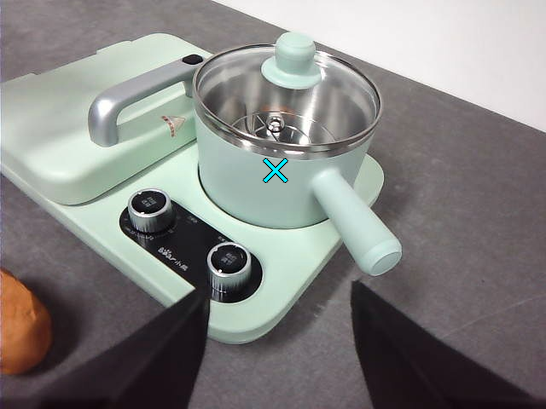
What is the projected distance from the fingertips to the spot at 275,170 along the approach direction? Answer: 173 millimeters
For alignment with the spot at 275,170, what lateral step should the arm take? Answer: 4 millimeters to the left
